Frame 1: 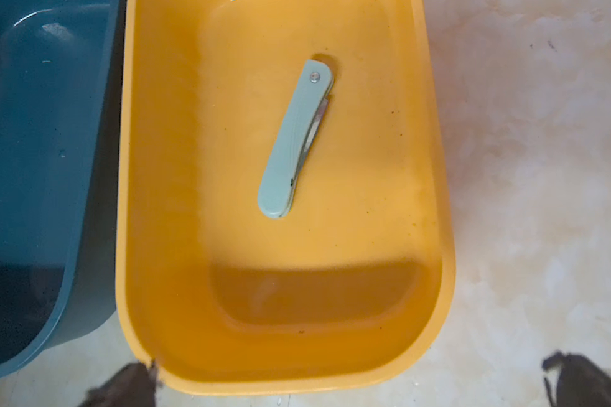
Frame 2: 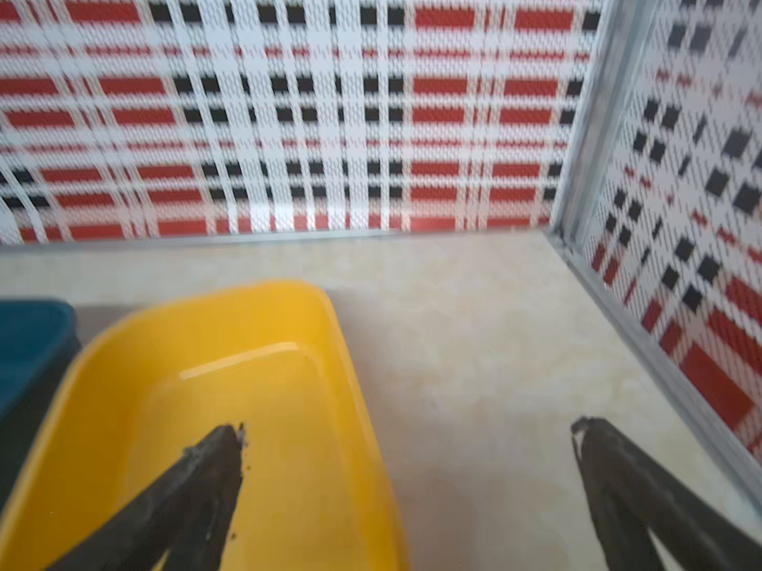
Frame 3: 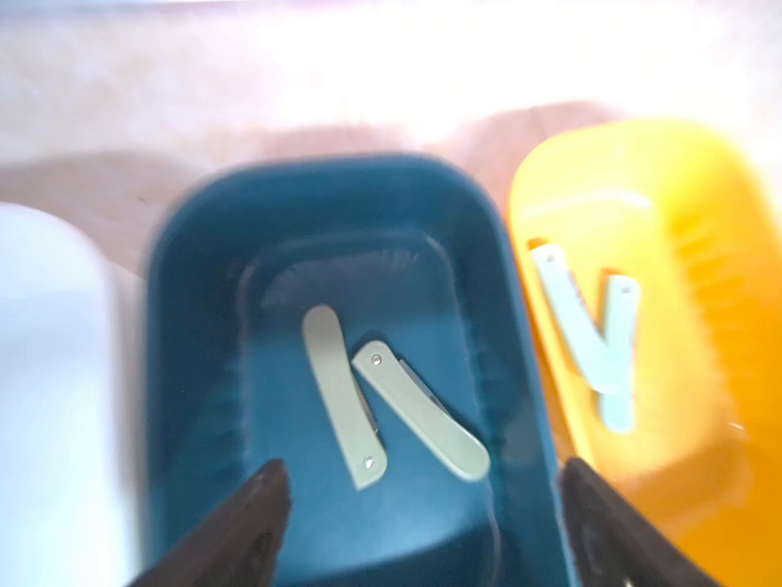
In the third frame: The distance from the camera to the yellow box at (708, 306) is 0.236 m.
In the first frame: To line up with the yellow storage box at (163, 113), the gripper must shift left.
